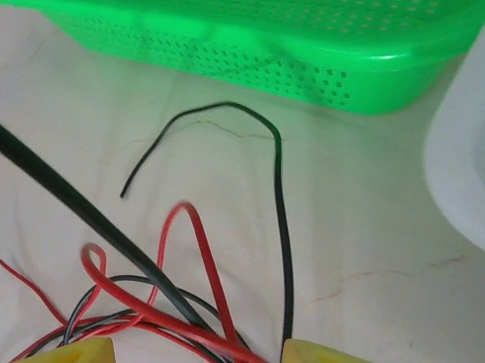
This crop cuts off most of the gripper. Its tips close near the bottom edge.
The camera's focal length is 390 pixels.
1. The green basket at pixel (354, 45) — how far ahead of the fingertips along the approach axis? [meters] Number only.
0.105
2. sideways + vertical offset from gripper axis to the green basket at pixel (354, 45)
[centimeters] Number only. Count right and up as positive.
(+6.4, +6.4)
